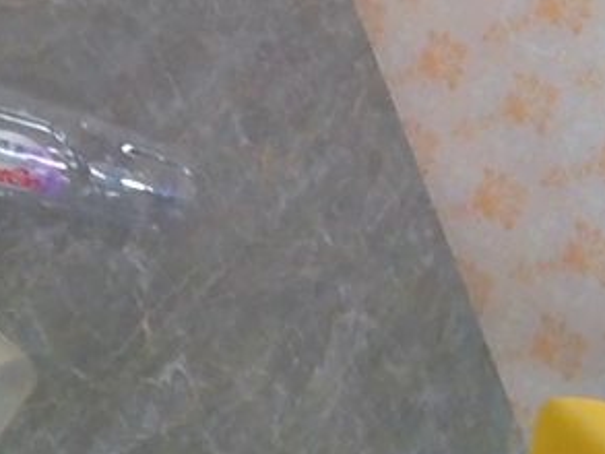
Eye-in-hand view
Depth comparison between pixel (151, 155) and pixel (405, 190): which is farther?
Pixel (405, 190).
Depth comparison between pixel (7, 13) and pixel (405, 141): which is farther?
Pixel (405, 141).
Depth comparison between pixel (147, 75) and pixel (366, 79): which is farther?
Pixel (366, 79).
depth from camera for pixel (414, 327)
68.1 cm.
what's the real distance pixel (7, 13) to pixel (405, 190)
39.3 cm.
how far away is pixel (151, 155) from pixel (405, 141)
36.2 cm.
